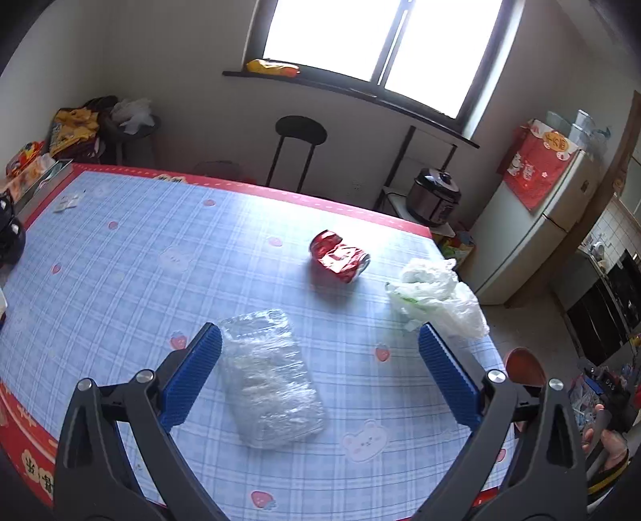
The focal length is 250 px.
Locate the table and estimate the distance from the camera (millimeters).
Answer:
(120, 257), 333 millimeters

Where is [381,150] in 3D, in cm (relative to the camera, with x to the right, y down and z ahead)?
(35.0, -62.2, 131.9)

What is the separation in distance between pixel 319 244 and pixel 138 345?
1.072 feet

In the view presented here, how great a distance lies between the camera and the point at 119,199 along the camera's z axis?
0.422m

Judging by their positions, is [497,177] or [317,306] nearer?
[317,306]

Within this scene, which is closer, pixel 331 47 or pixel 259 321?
pixel 259 321

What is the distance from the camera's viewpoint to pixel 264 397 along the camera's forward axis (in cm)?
24.6

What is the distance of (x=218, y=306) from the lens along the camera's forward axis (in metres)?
0.339

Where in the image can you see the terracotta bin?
(523, 363)

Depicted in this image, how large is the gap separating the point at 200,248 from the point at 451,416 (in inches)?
20.10

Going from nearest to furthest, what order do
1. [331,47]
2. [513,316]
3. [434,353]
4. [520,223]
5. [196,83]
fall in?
1. [434,353]
2. [196,83]
3. [331,47]
4. [520,223]
5. [513,316]

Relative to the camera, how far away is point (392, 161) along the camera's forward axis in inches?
54.28

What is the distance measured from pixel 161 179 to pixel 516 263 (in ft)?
6.174

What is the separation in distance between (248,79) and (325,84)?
0.381 metres

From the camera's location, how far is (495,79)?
0.952 meters

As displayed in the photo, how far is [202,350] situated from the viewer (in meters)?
0.089

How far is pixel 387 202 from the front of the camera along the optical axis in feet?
4.740

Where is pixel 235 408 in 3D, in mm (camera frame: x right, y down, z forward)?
(-101, 178, 240)

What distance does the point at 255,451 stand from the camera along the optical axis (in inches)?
8.45
